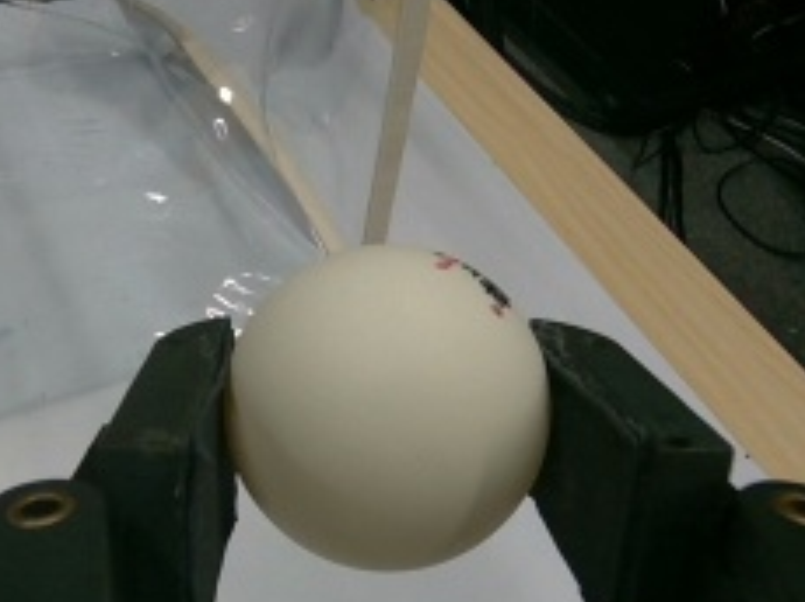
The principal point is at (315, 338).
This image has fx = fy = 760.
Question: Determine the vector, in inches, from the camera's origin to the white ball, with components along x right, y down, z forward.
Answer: [0.3, 0.3, 3.2]

